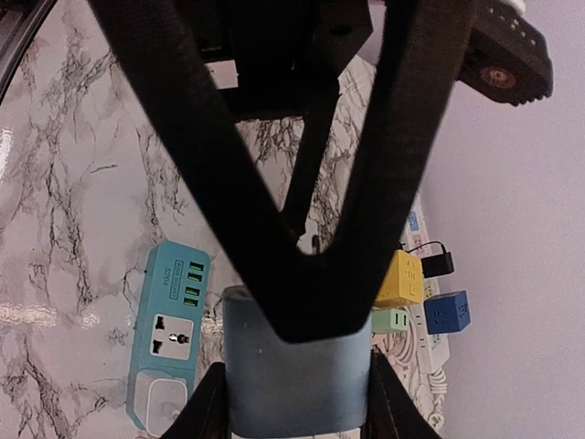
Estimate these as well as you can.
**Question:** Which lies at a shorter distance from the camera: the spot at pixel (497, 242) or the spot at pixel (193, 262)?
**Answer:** The spot at pixel (193, 262).

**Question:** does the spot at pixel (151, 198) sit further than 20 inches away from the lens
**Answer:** No.

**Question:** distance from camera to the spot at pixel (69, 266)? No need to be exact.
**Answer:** Approx. 9 inches.

